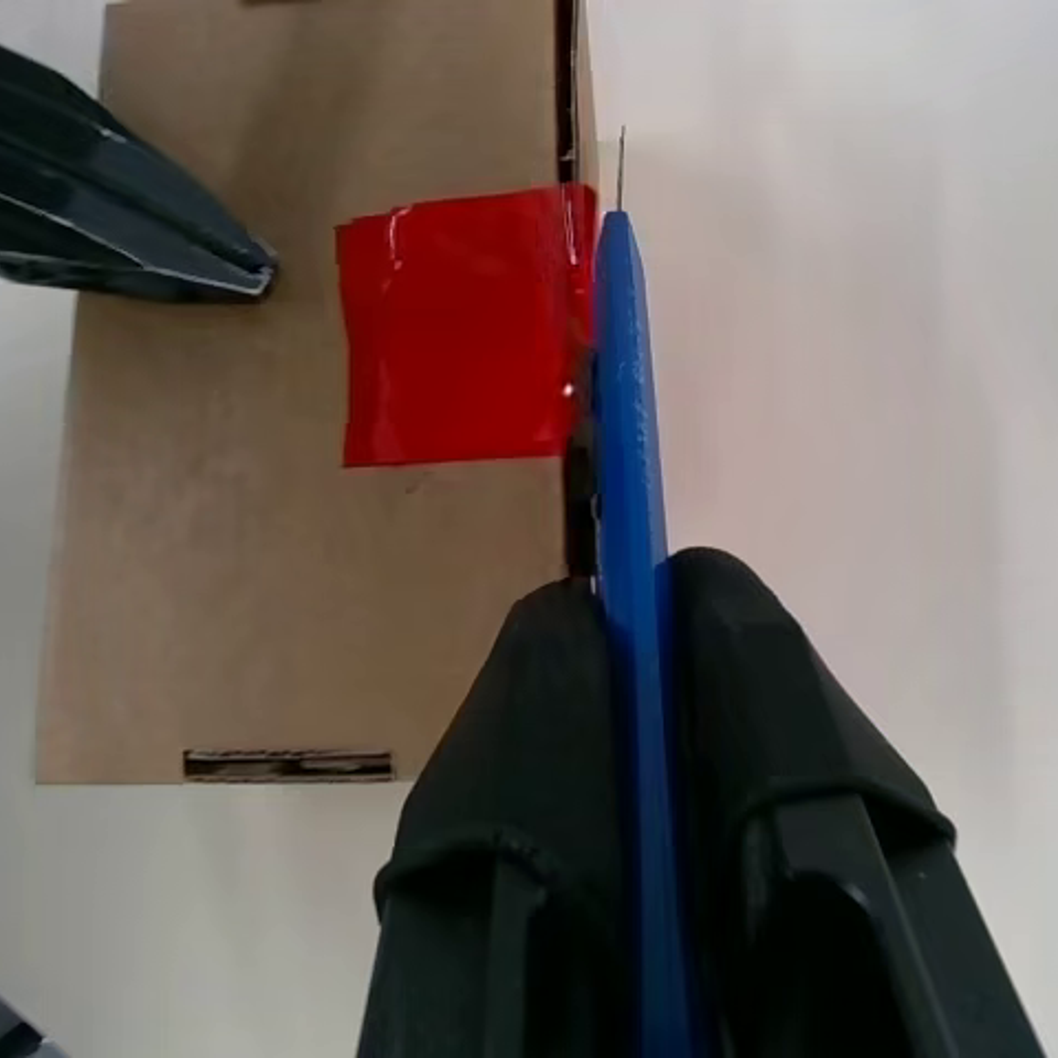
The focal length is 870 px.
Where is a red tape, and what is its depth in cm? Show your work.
Location: (466, 292)
Edges: (466, 200), (474, 460)
Size in the image = sqrt((474 - 466)^2 + (460 - 200)^2) = 260 px
True size: about 4.1 cm
Depth = focal length * true size / size in the image = 870 * 4.1 / 260 = 13.7 cm
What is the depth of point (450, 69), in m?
0.139
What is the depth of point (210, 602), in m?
0.131
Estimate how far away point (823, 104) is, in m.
0.206
